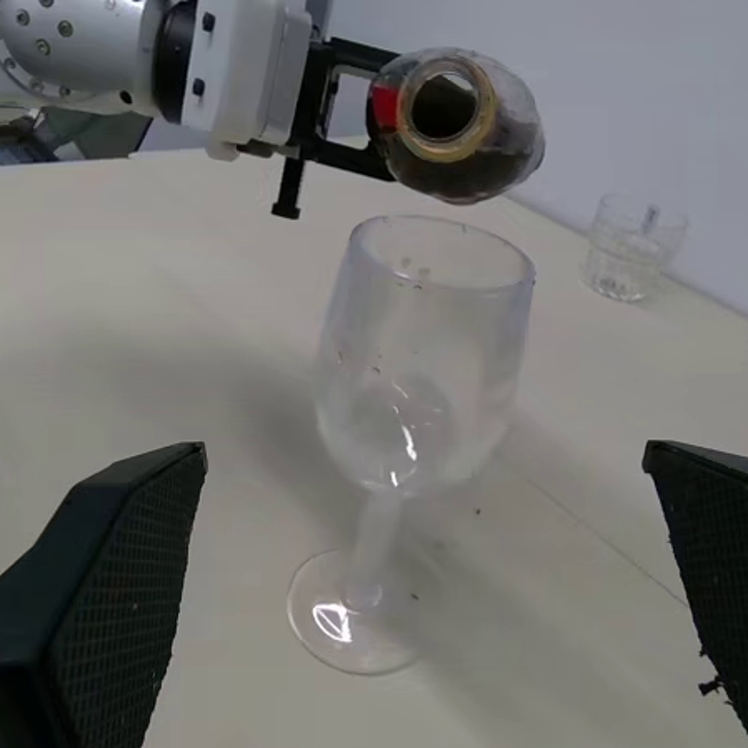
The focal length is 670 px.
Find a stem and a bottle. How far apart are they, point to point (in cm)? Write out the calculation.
Stem: pixel (370, 573), depth ~ 29.6 cm
Bottle: pixel (455, 125), depth ~ 22.0 cm
Difference across the image ~ 17.2 cm
Depth difference = 29.6 - 22.0 = 7.6 cm
Straight-line distance = sqrt(difference across the image**2 + depth difference**2) = sqrt(17.2**2 + 7.6**2) = 18.8 cm
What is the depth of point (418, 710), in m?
0.269
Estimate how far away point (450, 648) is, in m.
0.295
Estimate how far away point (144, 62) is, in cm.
25.0
